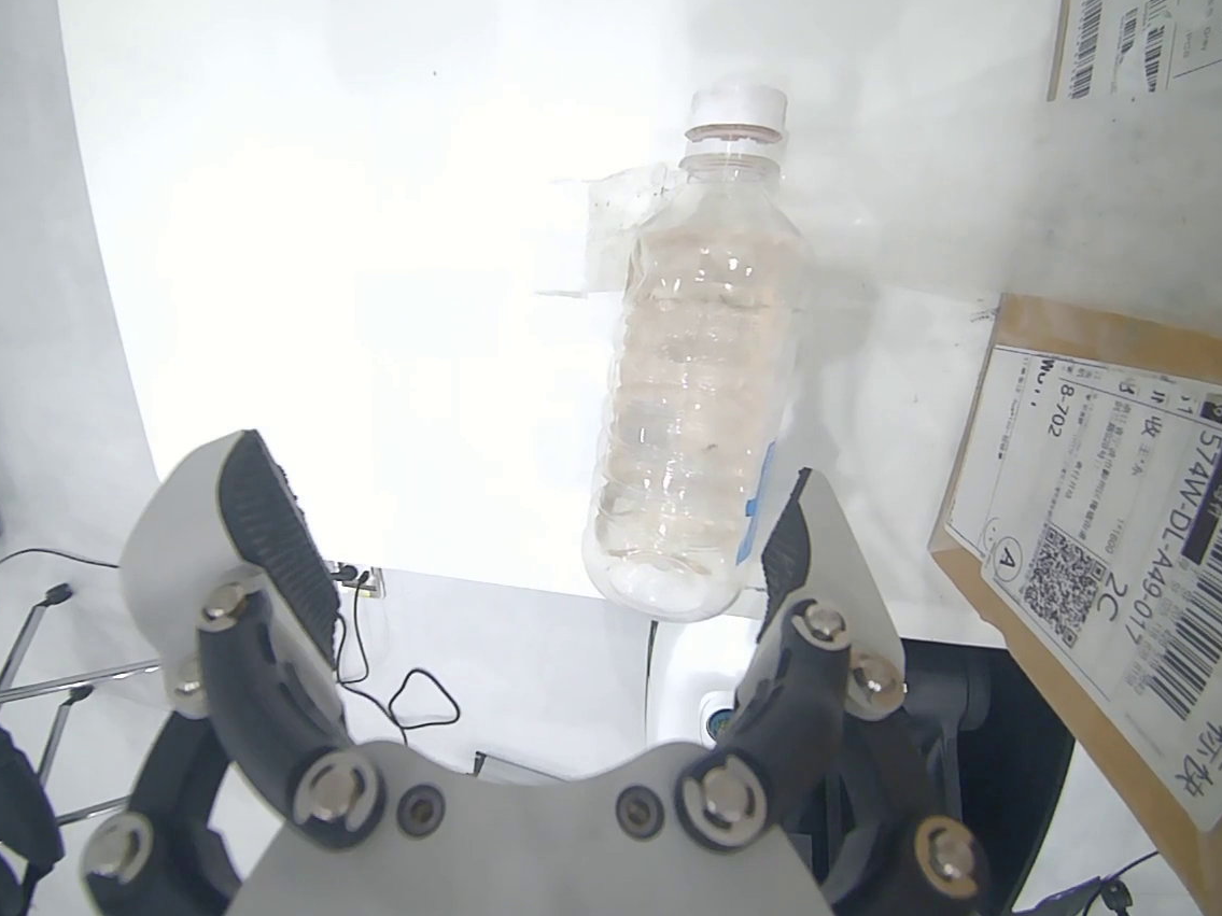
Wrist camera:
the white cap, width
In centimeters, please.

approx. 1.9 cm

